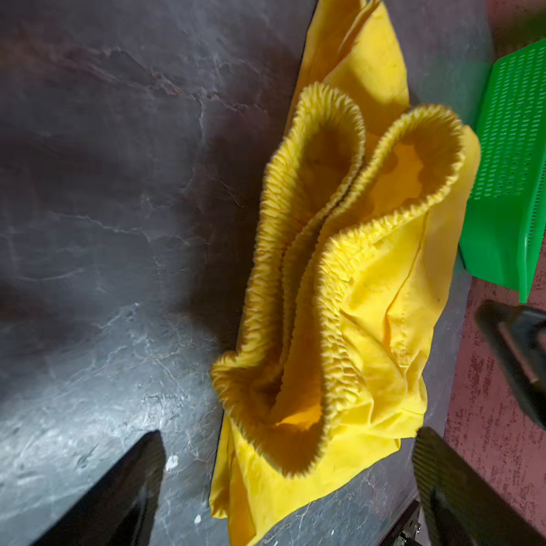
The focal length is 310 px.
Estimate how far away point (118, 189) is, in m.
0.117
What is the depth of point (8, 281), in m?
0.097
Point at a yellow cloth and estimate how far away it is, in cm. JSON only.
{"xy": [320, 387], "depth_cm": 12.2}
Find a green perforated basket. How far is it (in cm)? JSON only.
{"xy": [520, 122], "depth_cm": 42.8}
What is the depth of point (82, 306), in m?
0.113
